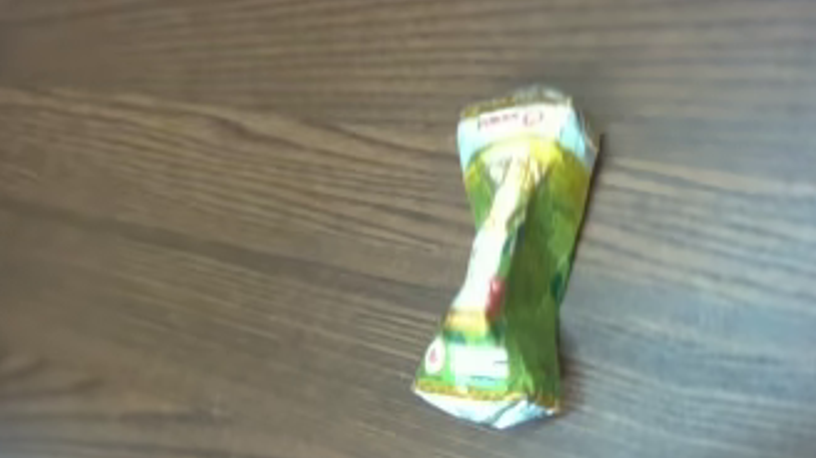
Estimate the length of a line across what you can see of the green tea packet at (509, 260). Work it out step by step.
True size ≈ 13.7 cm
Edge pixels: (481, 422), (540, 88)
Apparent size = √((540 − 481)² + (422 − 88)²) = 339 px
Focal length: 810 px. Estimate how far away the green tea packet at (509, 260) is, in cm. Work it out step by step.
Depth = focal length × true size ÷ apparent size = 810 × 13.7 ÷ 339 = 32.7 cm
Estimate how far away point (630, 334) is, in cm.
35.1
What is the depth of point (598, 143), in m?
0.36
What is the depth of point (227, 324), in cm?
43.4
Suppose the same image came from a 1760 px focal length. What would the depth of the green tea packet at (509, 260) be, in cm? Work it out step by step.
Depth = focal length × true size ÷ apparent size = 1760 × 13.7 ÷ 339 = 71.1 cm
